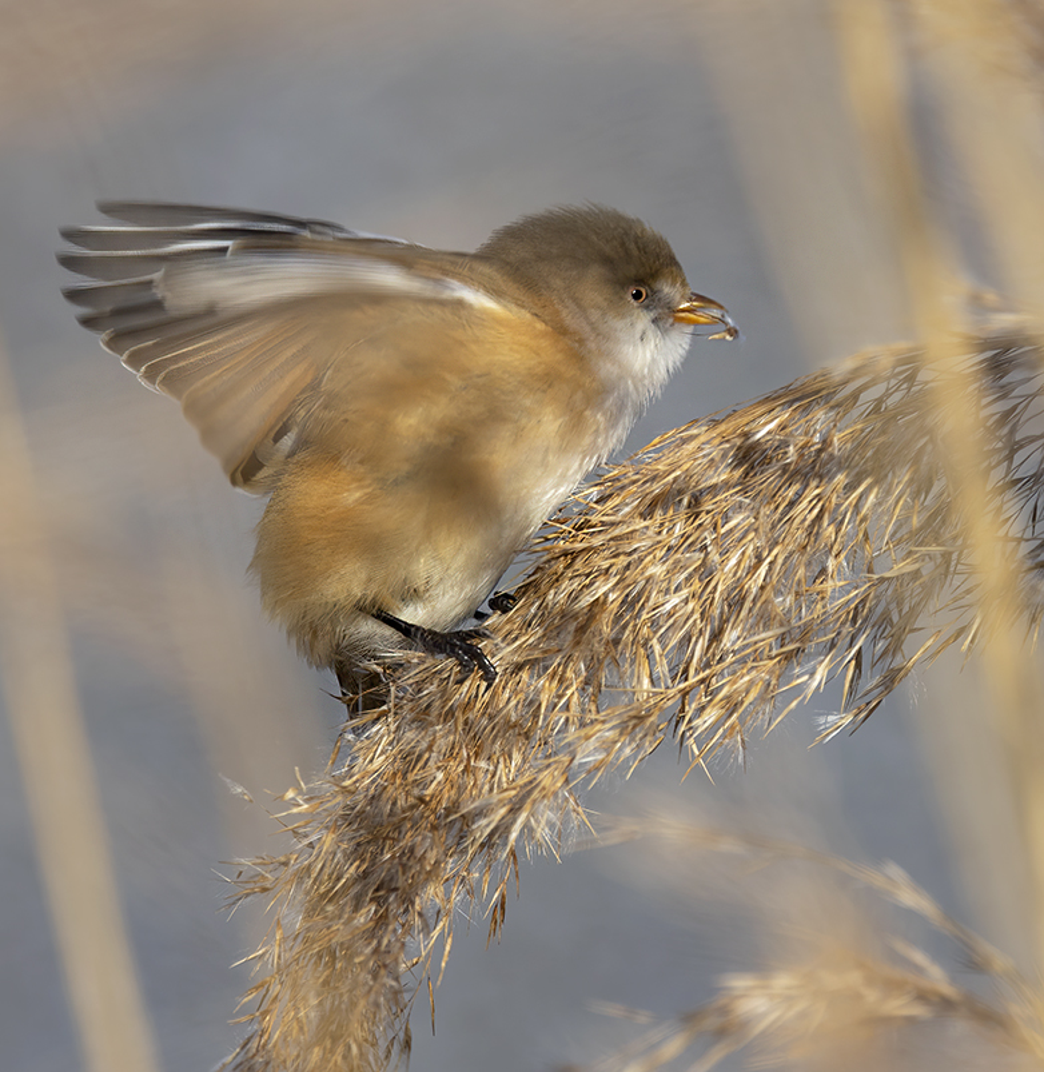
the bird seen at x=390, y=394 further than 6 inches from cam yes
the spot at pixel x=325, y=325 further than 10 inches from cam no
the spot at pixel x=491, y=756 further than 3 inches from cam yes
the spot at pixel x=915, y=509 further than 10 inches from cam no
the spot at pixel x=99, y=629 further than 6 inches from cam yes
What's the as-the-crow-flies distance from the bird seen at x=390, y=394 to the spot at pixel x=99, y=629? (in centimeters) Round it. As the crow flies, the bird seen at x=390, y=394 to the spot at pixel x=99, y=629 is 4 centimeters.
